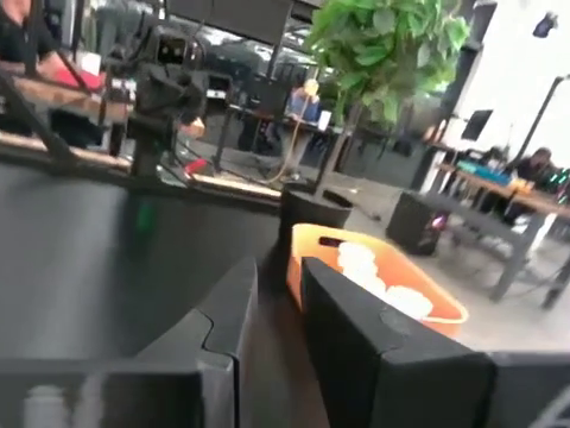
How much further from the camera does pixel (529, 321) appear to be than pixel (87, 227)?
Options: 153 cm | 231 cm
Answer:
231 cm
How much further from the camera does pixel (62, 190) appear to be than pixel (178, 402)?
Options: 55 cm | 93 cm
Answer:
55 cm
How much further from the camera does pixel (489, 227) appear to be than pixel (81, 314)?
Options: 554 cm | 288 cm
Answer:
288 cm
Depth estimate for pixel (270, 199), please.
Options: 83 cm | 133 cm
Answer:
83 cm
